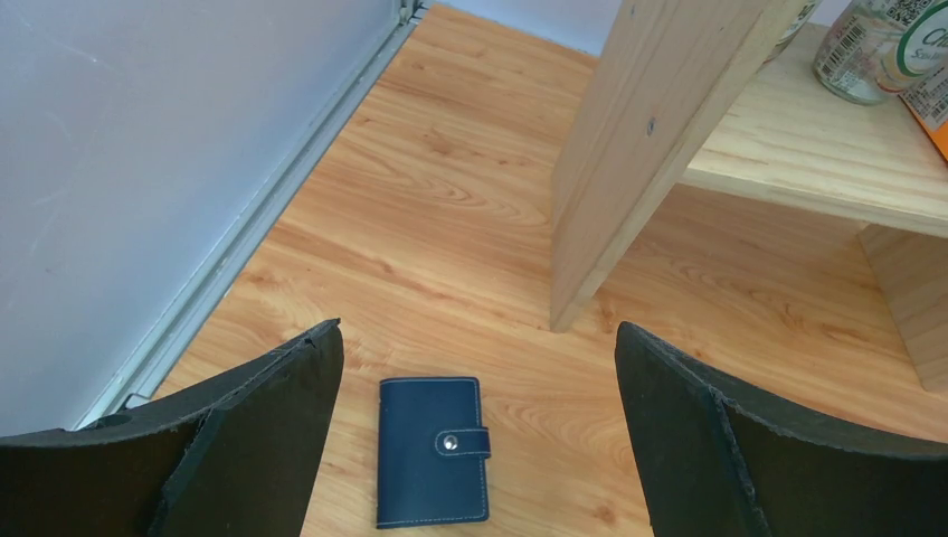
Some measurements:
Would the gripper have to move left or right to meet the navy card holder at 433,433?
A. right B. left
Answer:
B
how far forward along the approach axis is the navy card holder at 433,433 relative to the finger tips
A. 0.007 meters B. 0.014 meters C. 0.026 meters D. 0.050 meters
Answer:
D
